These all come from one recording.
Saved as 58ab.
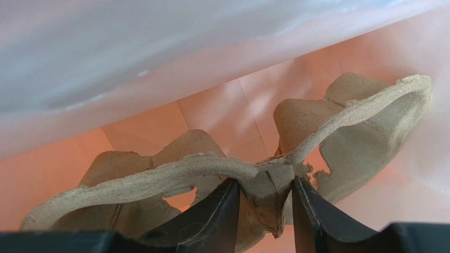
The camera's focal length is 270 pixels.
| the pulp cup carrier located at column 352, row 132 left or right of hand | right |
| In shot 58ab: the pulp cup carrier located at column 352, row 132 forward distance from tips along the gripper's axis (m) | 0.027 |
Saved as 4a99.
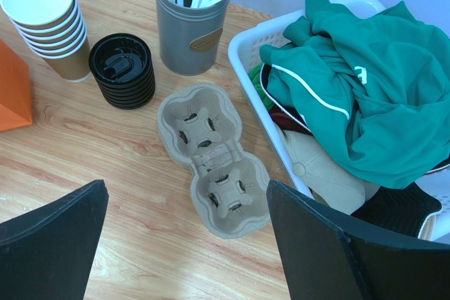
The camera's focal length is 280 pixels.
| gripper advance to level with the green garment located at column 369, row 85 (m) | 0.168 |
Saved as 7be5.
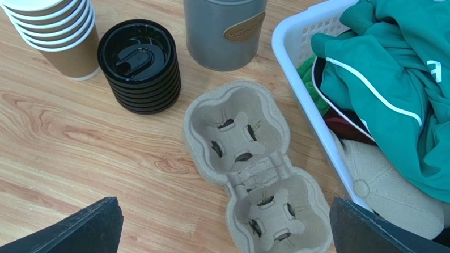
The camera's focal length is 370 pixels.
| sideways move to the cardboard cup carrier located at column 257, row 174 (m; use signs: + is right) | 0.031 |
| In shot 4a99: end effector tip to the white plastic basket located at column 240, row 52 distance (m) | 0.319 |
